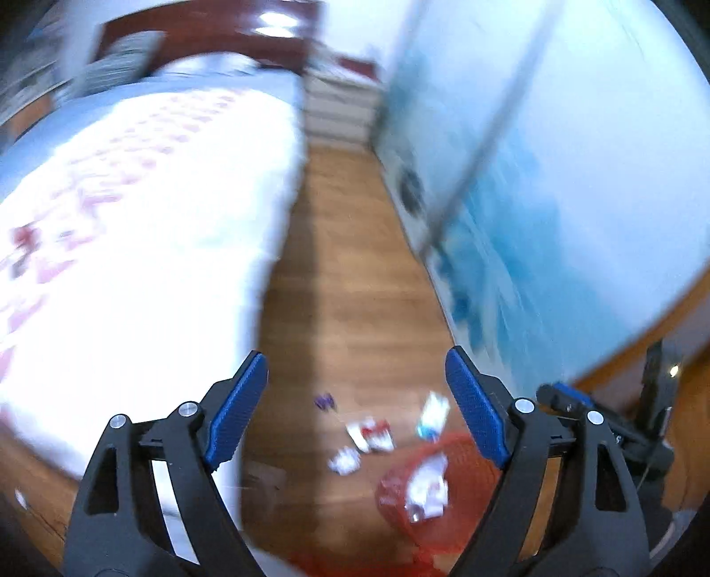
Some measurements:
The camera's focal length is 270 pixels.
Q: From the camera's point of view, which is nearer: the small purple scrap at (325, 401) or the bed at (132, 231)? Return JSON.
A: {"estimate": "bed"}
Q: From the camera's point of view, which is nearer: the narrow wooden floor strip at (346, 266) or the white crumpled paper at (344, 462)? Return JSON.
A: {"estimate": "white crumpled paper"}
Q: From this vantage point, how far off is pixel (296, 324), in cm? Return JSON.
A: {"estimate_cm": 81.5}
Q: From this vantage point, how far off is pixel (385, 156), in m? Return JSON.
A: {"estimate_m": 1.591}
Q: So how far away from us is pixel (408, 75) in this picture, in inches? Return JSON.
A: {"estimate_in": 51.2}
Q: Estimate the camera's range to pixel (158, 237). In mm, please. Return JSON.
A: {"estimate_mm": 246}
